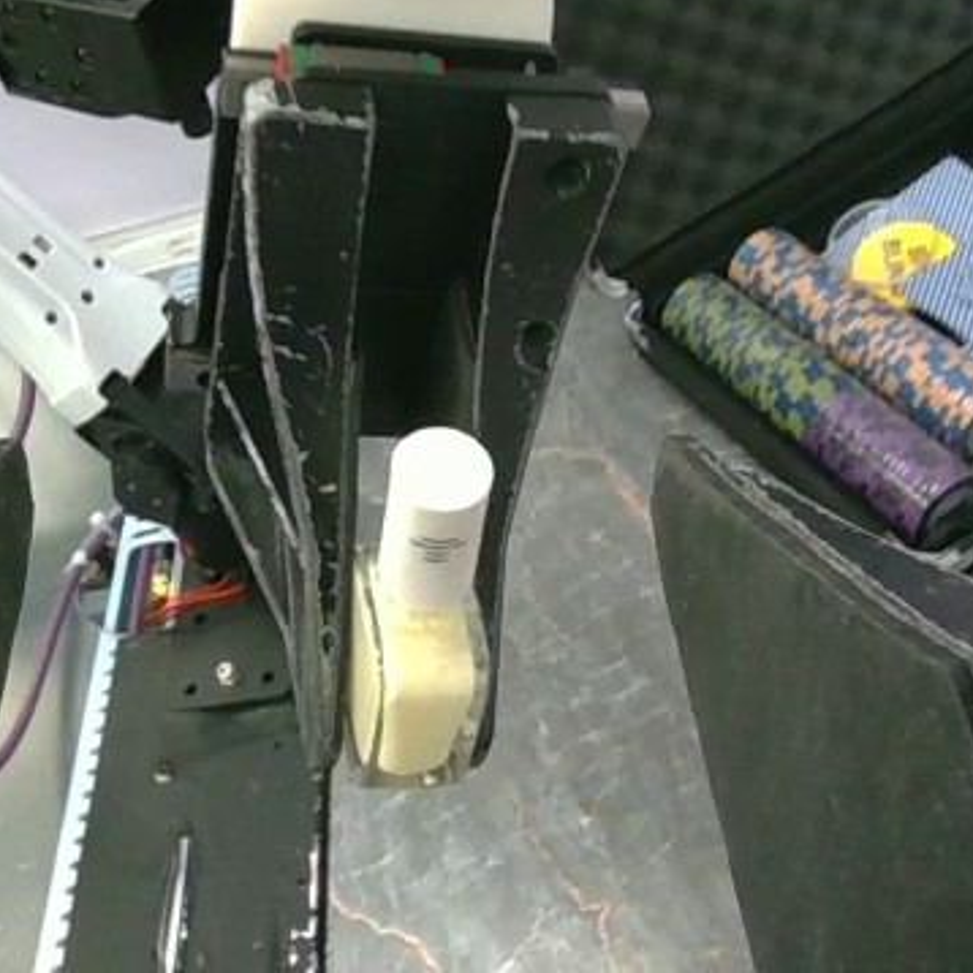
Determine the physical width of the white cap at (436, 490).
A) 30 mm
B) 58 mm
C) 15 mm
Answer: C)
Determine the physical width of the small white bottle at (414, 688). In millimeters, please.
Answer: 21 mm.
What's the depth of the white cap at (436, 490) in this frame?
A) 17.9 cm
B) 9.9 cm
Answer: A)
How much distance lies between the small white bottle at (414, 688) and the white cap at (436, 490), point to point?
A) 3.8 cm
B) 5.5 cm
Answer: A)
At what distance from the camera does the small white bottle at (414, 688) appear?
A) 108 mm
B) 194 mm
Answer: B)
